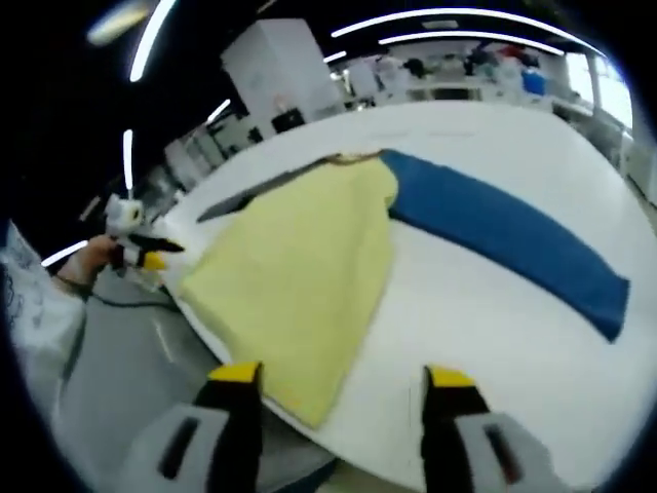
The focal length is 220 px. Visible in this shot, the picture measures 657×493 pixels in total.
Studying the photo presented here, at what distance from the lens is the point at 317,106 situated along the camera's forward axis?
2325 mm

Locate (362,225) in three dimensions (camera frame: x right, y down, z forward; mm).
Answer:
(27, -44, 237)

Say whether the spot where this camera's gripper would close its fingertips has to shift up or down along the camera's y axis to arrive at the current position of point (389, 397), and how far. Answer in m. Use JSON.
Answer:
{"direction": "down", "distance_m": 0.032}

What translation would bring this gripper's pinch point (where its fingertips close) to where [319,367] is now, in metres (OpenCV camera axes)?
(-0.025, 0.021, 0.021)

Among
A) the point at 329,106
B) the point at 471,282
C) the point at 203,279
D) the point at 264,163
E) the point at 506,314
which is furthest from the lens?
the point at 329,106

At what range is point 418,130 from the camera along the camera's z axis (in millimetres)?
432

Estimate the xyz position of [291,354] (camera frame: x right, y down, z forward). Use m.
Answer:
(-0.039, 0.074, 0.164)

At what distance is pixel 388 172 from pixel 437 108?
0.595 meters

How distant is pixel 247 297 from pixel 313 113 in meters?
2.965

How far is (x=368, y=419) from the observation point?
0.373 feet

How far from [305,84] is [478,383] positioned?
126.81 inches

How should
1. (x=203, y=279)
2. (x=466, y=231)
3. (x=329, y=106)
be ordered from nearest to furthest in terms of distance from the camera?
(x=466, y=231) < (x=203, y=279) < (x=329, y=106)

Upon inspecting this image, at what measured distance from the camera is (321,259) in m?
0.226

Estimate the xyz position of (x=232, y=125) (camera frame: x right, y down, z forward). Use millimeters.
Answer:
(-2722, -3580, 4198)

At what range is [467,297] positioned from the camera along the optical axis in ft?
0.477

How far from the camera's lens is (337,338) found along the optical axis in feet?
0.521

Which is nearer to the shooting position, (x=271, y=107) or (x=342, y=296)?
(x=342, y=296)

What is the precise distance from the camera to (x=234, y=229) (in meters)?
0.368

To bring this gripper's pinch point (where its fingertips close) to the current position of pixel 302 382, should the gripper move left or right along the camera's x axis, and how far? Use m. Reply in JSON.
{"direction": "left", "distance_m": 0.039}

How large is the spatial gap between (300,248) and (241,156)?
4.528ft

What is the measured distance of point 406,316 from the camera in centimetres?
15.6

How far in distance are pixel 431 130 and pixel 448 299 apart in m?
0.454

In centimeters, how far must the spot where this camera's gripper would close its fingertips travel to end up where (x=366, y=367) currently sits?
2.3

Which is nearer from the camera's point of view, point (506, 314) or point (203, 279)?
point (506, 314)

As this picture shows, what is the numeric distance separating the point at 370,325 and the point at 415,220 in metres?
0.127

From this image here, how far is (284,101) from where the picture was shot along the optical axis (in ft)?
7.107

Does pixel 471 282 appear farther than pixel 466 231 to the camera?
No
